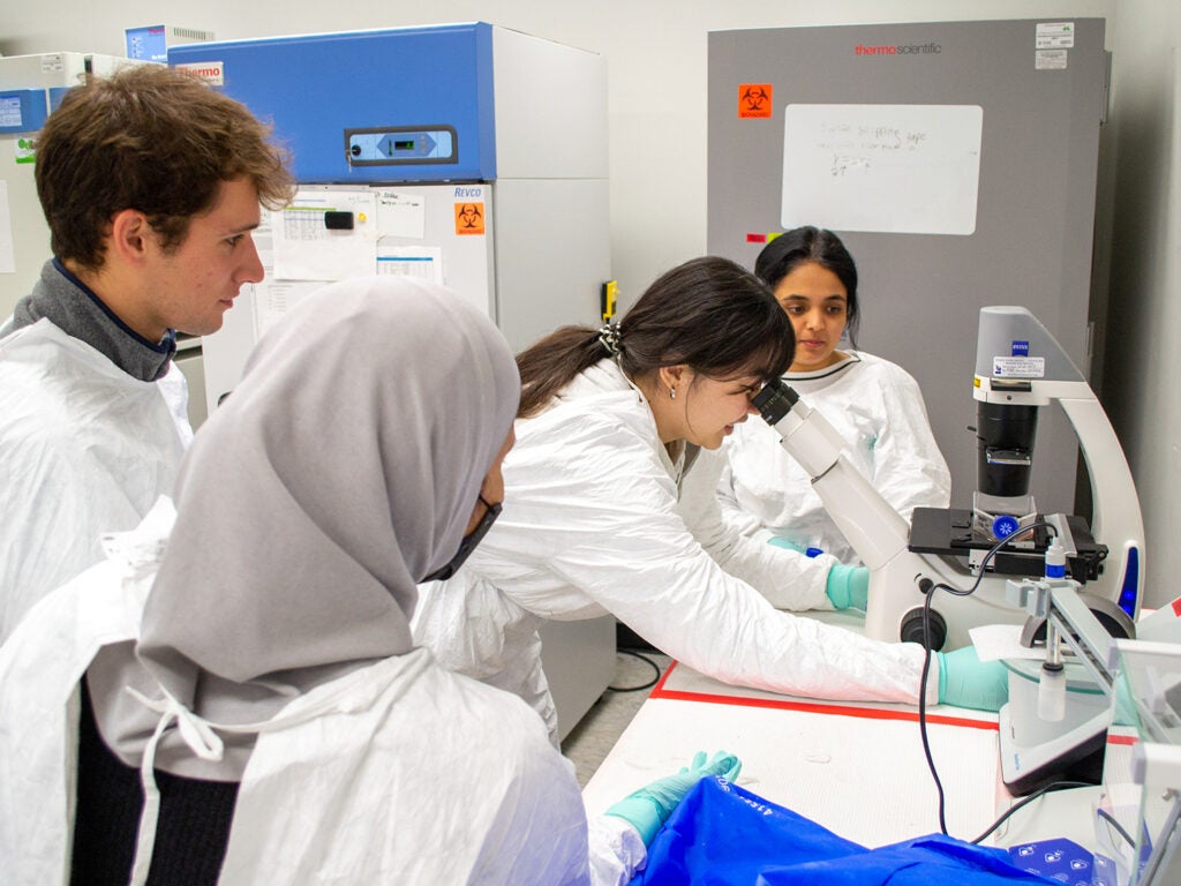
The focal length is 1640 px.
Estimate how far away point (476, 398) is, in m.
1.441
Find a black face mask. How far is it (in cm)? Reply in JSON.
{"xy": [468, 543], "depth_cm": 159.7}
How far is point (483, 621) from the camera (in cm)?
212.9
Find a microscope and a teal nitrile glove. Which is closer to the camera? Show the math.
Microscope: at (994, 504), depth ≈ 205.3 cm
Teal nitrile glove: at (671, 793), depth ≈ 178.8 cm
Comparison: 178.8 < 205.3
Closer: teal nitrile glove
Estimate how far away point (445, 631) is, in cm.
211.8
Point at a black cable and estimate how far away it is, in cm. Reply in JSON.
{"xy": [928, 652], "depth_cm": 202.3}
